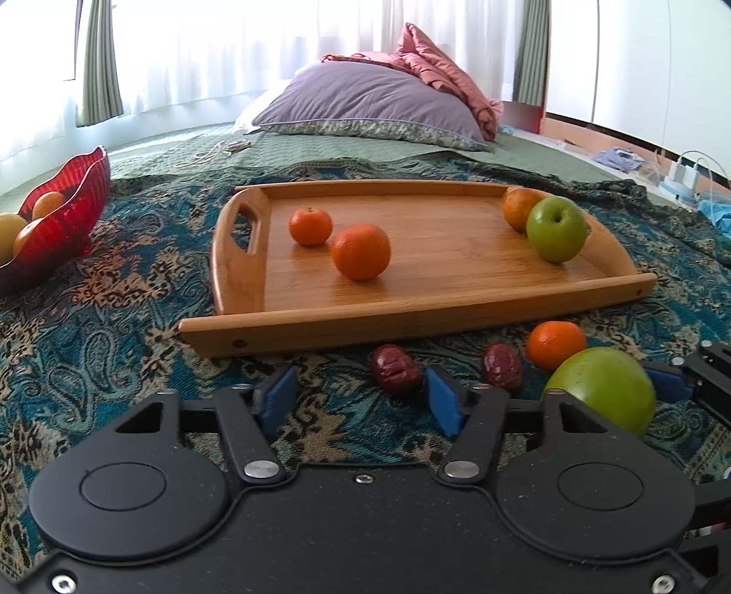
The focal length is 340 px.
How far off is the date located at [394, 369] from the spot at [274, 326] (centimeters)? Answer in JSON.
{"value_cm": 6.3}
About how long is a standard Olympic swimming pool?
An Olympic swimming pool is 50 metres long.
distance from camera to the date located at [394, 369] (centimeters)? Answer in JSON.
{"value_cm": 15.6}
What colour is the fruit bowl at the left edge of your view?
Red
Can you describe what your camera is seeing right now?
I see a wooden tray holding oranges and a green apple on a dark patterned cloth, with more fruit and two wrinkled brown items in front of it, a red fruit bowl to the left, pillows behind, and my black gripper in the foreground.
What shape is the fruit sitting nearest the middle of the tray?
Round, like a ball
